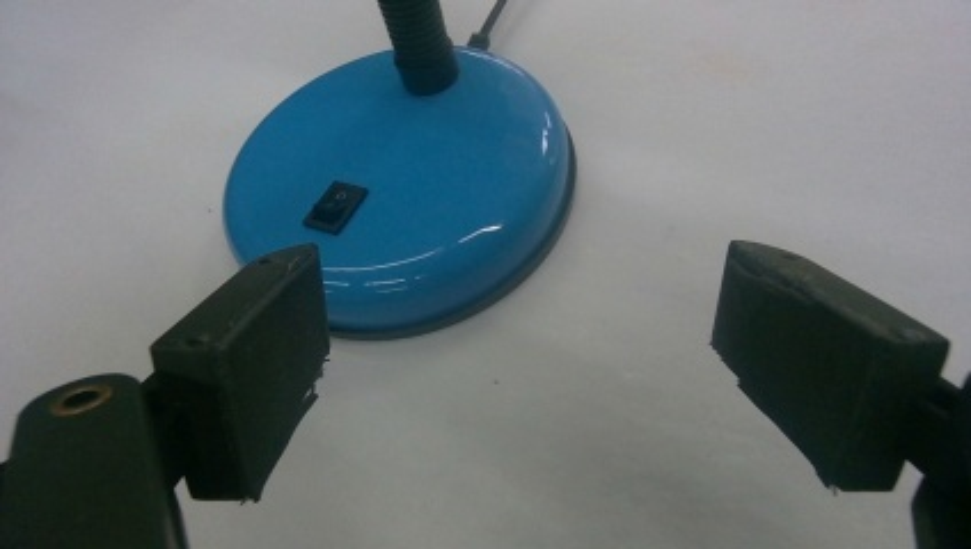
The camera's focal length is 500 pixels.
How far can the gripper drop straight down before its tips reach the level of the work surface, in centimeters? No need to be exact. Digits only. 5
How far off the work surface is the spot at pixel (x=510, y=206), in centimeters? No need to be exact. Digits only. 2
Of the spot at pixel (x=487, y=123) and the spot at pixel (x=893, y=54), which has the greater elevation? spot at pixel (x=487, y=123)
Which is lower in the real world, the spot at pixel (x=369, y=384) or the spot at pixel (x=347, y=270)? spot at pixel (x=369, y=384)
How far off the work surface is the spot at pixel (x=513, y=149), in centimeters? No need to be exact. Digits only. 2
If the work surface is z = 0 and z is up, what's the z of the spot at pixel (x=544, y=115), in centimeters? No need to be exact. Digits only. 2
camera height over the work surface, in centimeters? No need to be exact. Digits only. 15
